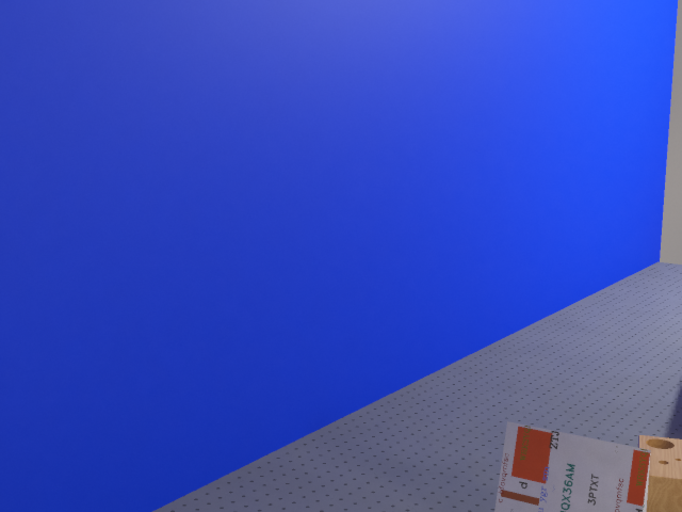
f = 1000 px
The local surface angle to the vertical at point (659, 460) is 87 deg.
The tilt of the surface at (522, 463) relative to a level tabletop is 75 deg.
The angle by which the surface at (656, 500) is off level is 90 deg.
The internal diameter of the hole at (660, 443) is 2.3cm.
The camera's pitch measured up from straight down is 80 deg.
